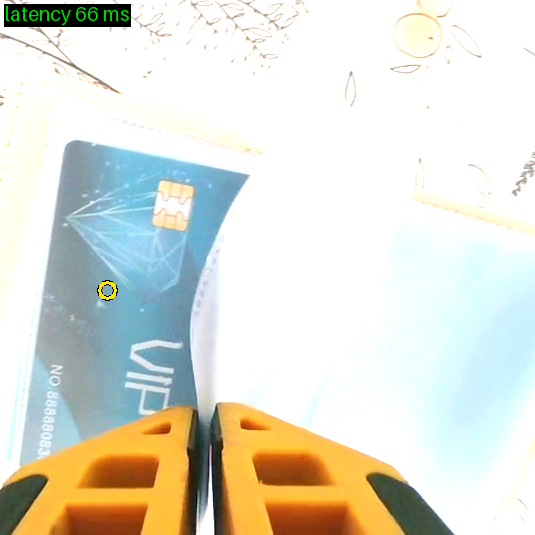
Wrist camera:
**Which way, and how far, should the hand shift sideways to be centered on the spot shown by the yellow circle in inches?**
1 inch to the left.

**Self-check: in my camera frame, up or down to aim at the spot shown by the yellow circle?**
Up.

